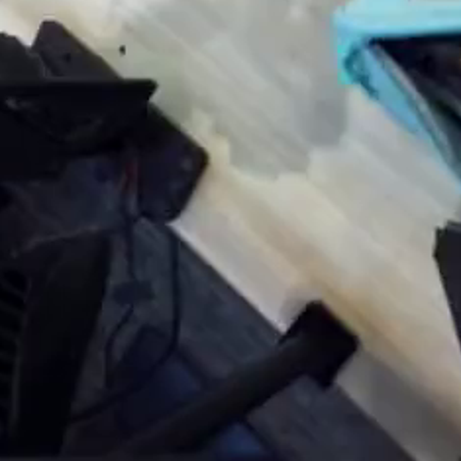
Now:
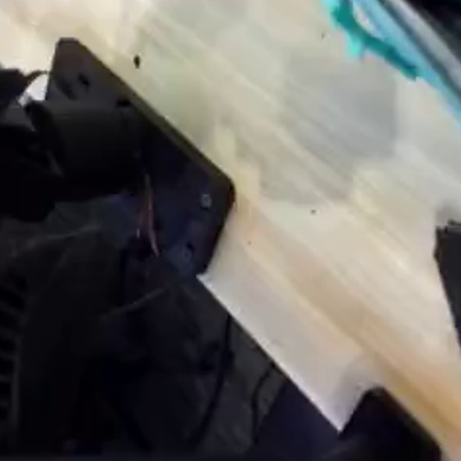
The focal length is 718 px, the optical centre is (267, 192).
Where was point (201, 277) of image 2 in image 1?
[172, 223]
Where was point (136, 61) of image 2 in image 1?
[121, 50]
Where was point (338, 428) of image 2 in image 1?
[283, 330]
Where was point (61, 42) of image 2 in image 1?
[45, 22]
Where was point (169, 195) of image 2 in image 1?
[150, 159]
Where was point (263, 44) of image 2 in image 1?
[243, 53]
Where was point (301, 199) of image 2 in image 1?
[265, 169]
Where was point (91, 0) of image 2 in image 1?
out of view
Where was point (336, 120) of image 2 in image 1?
[299, 116]
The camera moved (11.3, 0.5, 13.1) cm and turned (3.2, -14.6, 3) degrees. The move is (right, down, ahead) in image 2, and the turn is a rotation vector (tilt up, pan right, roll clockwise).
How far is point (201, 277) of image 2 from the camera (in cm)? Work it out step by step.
Same point in image 1: (172, 223)
Lens distortion: small
With the camera's turn undone = (172, 223) rotated by (-3.2, 14.6, -3) degrees = (359, 264)
Disparity in x = 359 - 201 = 158 px
Pixels from centre = 359 - 267 = 92 px
Depth = (focal length × move right - pixels from centre × move ahead) / disparity = (718 × 11.3 - 92 × 13.1) / 158 = (8113.4 - 1205.2) / 158 = 6908.2 / 158 = 43.7 cm
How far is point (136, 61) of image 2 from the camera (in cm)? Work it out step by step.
Same point in image 1: (121, 50)
Lens distortion: small
With the camera's turn undone = (121, 50) rotated by (-3.2, 14.6, -3) degrees = (300, 97)
Disparity in x = 300 - 136 = 164 px
Pixels from centre = 300 - 267 = 33 px
Depth = (focal length × move right - pixels from centre × move ahead) / disparity = (718 × 11.3 - 33 × 13.1) / 164 = (8113.4 - 432.3) / 164 = 7681.1 / 164 = 46.8 cm
